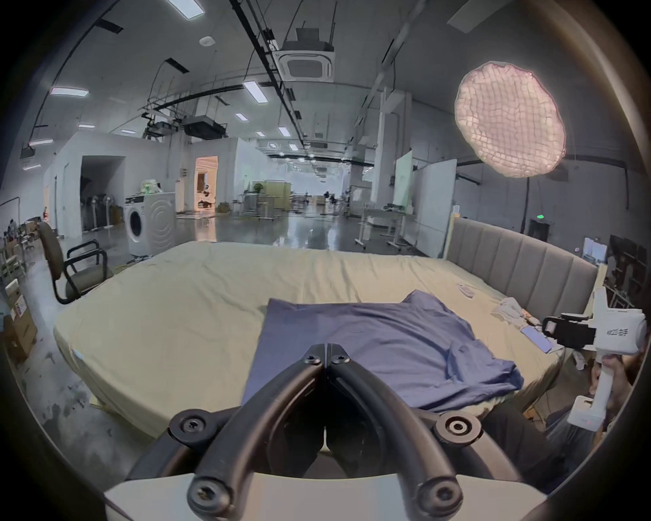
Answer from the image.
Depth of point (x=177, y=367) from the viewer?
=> The range from the camera to point (x=177, y=367) is 1.0 ft.
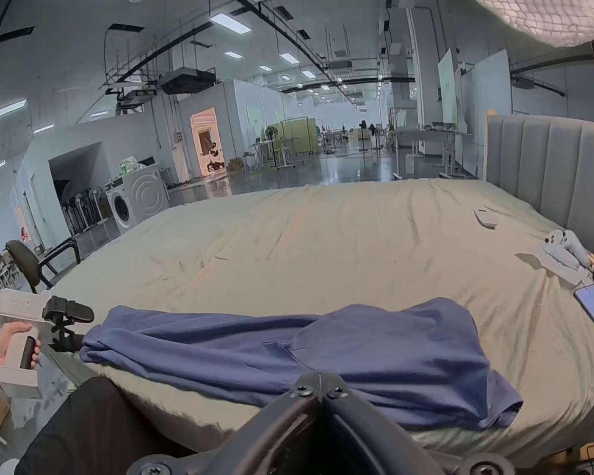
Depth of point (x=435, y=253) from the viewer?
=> The range from the camera to point (x=435, y=253) is 1.5 ft.
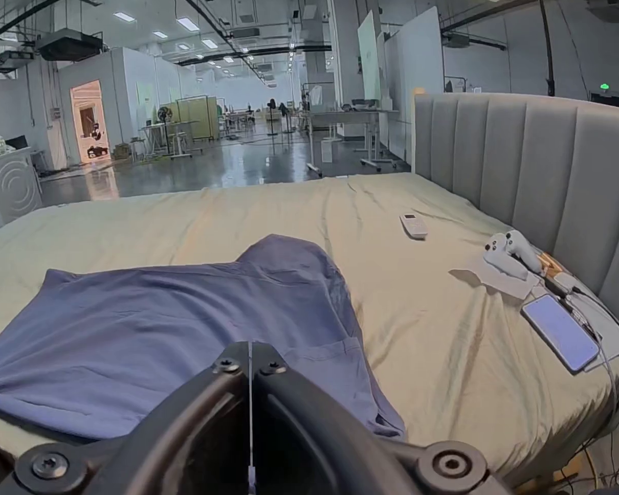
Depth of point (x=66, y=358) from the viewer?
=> The range from the camera to point (x=66, y=358) is 1.0 ft.
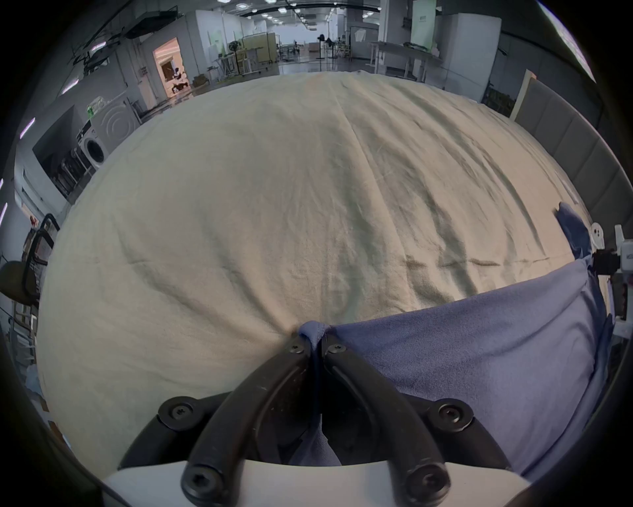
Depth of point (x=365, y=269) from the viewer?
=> The range from the camera to point (x=365, y=269) is 0.4 ft.
